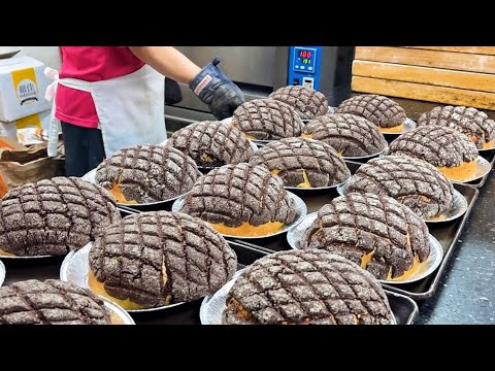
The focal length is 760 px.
**Any idea how far the black work glove at [217, 91] is from the baker at [124, 98]? No need to be exact.**
29cm

**At what distance from the camera does the white apron at [119, 108] appear? No need to be exact.**
239cm

**Please tell me the depth of the black work glove at [217, 91] as seen from the camera. No need to be exact.**
237cm

